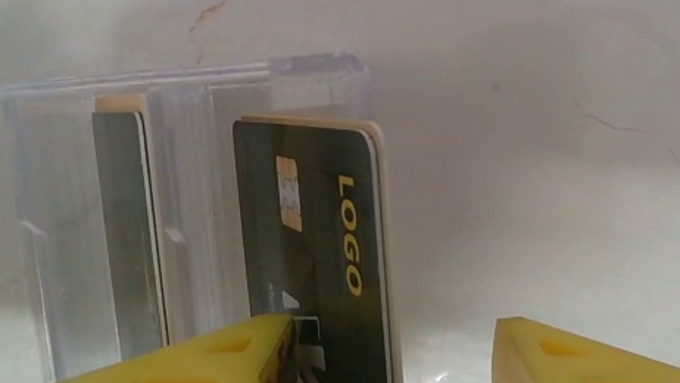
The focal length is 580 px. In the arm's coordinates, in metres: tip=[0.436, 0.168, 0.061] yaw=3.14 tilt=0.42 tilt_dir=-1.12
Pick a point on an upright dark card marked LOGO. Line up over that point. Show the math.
Upright dark card marked LOGO: pixel (340, 254)
Where the gripper would land: (397, 342)
Gap right in the image ~ -0.008 m
Gap up in the image ~ 0.015 m
Image right, in the arm's axes = (cos(yaw), sin(yaw)) = (cos(3.14), sin(3.14)) = (-1.000, 0.002)
Image up, in the arm's axes = (-sin(yaw), cos(yaw)) = (-0.002, -1.000)
Move = gap right * image right + gap up * image up = -0.008 * (-1.000, 0.002) + 0.015 * (-0.002, -1.000) = (0.008, -0.015) m
Goal = tip + move = (0.436, 0.168) + (0.008, -0.015) = (0.444, 0.153) m
Distance to move = sqrt(0.008**2 + (-0.015)**2) = 0.017 m
Already lined up (within 0.02 m)? 0.017 < 0.02, so yes
